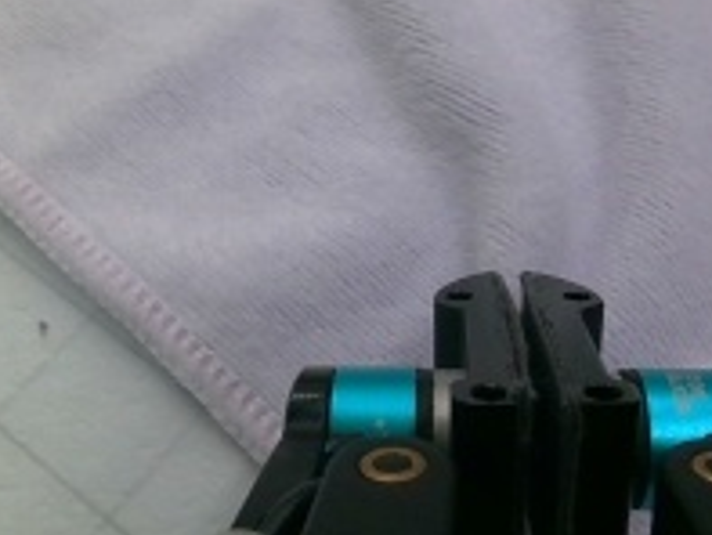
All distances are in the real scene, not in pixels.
What's the straight distance from pixel 240,66 over to pixel 500,316?
7.8 cm
Camera distance of pixel 500,316?
9.2 cm
From where this photo was taken, how far away is pixel 240,66?
14.6 cm
